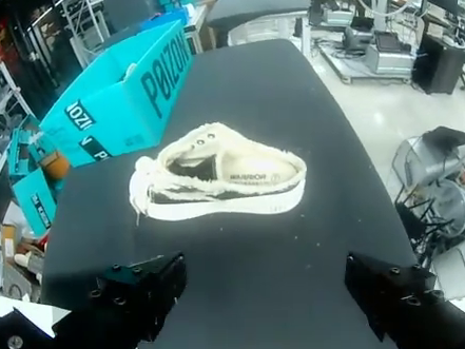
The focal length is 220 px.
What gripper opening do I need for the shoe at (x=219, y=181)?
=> 11.7 centimetres.
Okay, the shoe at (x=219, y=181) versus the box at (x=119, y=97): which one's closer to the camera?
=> The shoe.
